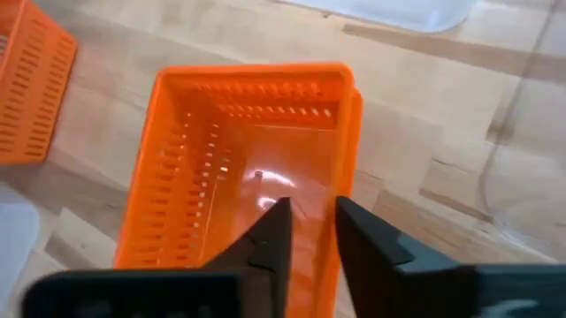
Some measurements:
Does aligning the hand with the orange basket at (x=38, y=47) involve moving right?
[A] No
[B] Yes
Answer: [A]
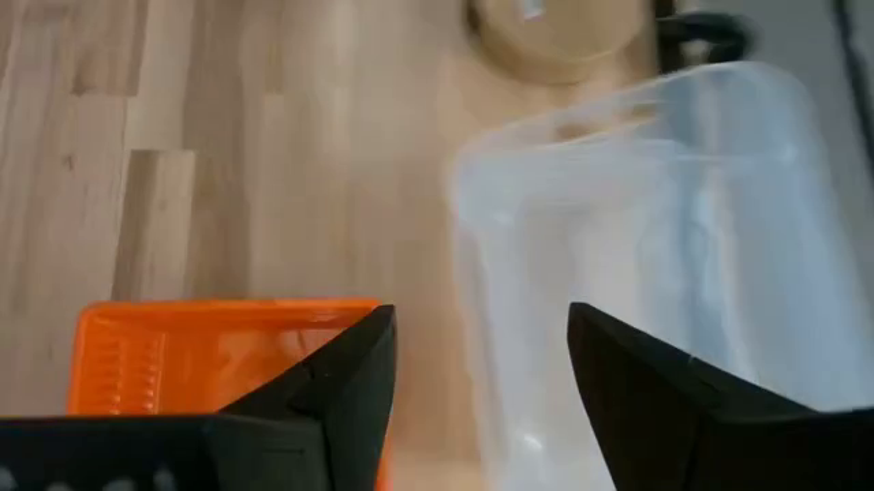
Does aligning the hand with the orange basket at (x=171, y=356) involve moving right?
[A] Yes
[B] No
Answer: [B]
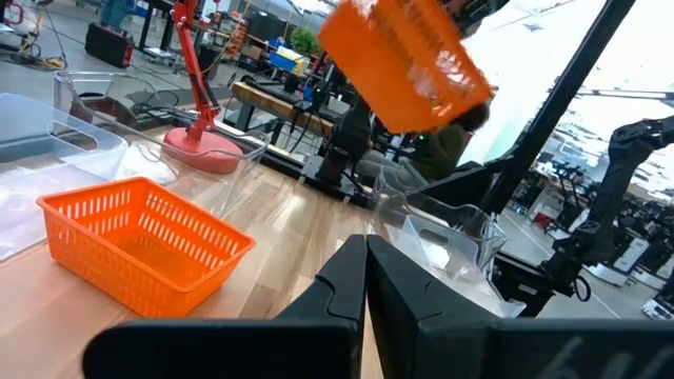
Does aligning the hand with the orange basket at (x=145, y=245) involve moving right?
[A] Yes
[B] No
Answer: [B]
